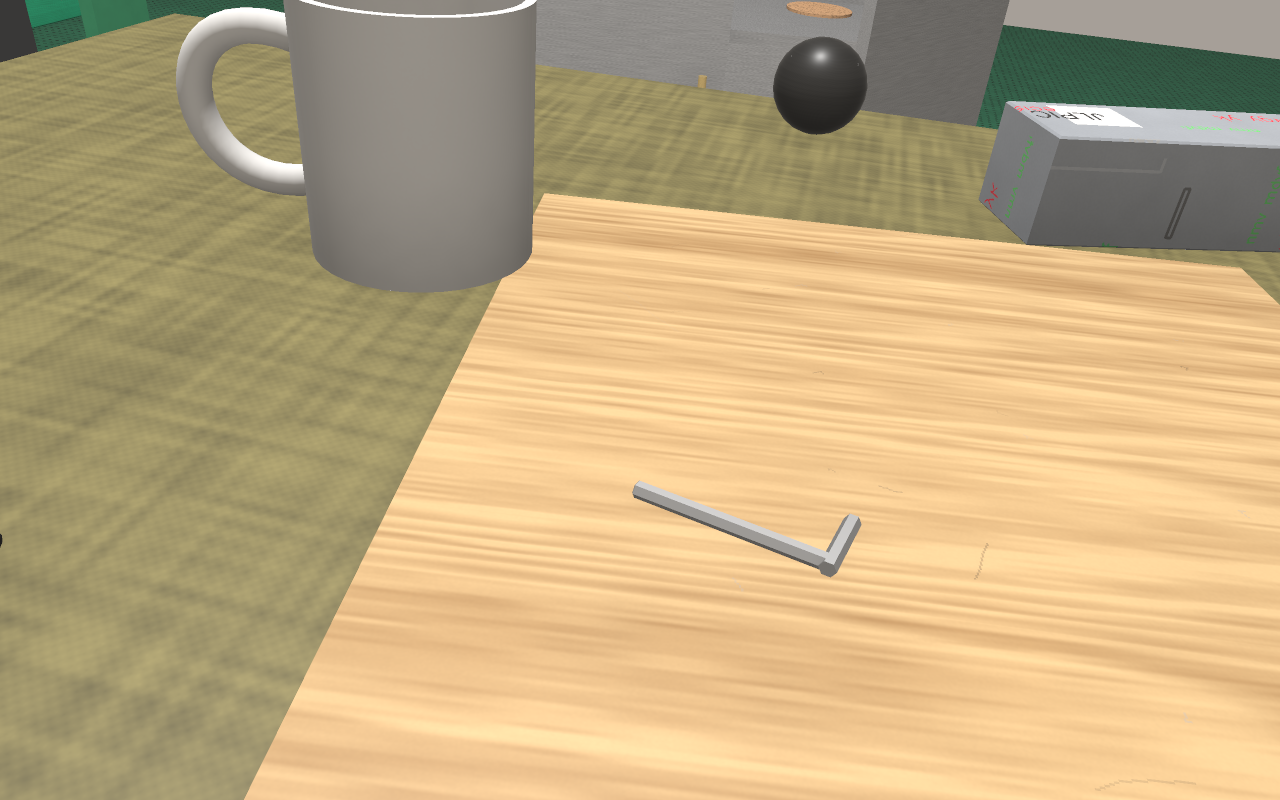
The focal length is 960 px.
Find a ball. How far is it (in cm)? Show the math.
Location: (820, 85)
Edges: (820, 37), (820, 134)
Size in the image = 134 - 37 = 97 px
Physical size ~ 4.1 cm
Depth = focal length * physical size / size in the image = 960 * 4.1 / 97 = 40.6 cm
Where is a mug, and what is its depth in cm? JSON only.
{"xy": [392, 132], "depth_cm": 25.7}
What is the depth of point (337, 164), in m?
0.27
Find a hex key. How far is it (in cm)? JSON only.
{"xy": [756, 532], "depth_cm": 19.8}
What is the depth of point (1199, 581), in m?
0.20
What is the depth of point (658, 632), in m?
0.18
